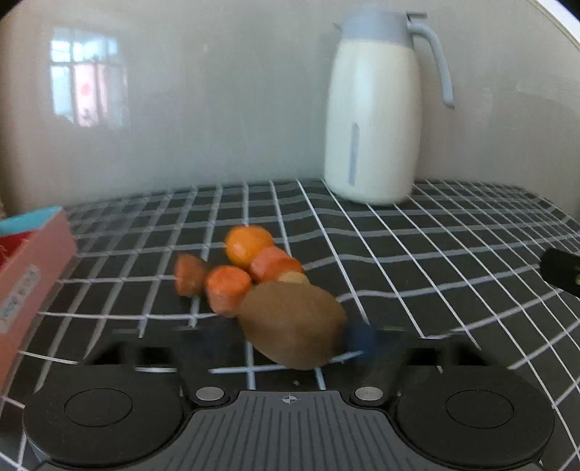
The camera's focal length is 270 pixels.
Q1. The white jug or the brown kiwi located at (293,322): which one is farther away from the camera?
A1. the white jug

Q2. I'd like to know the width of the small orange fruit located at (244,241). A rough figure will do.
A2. 36 millimetres

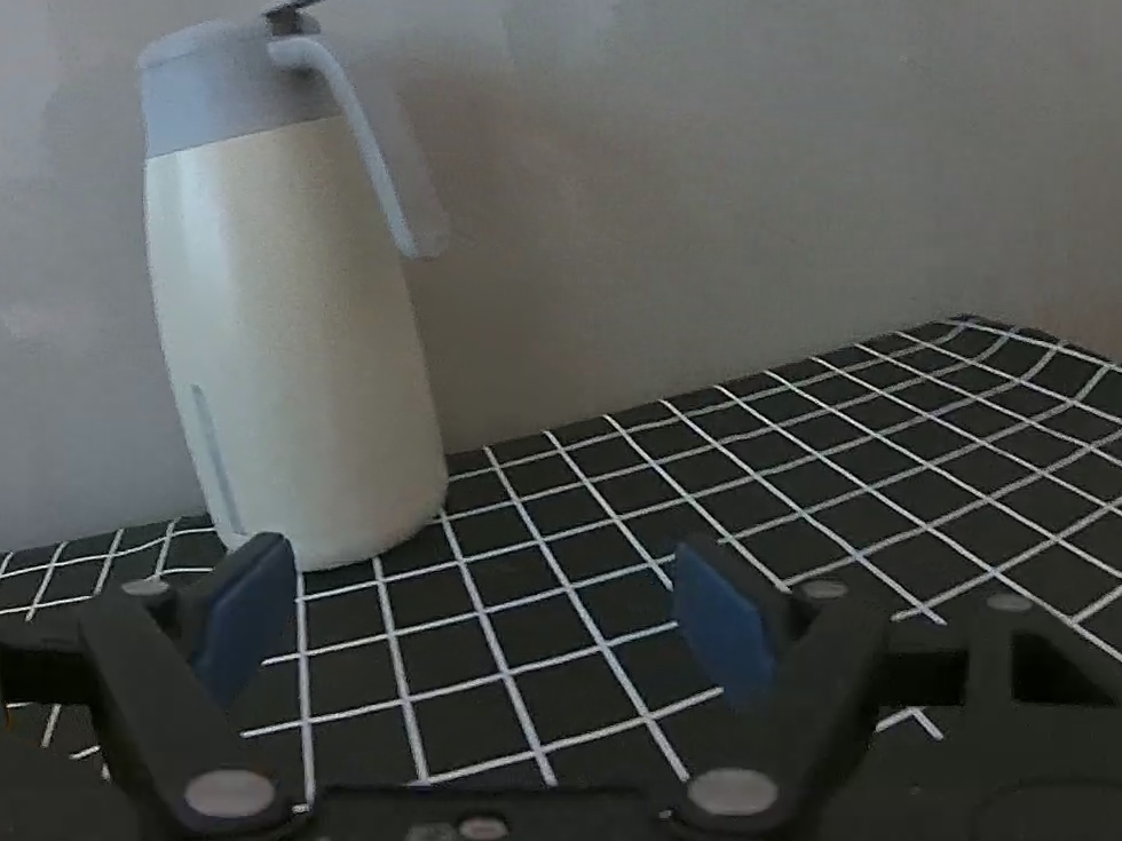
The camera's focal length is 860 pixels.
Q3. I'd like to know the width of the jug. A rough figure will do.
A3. 118 millimetres

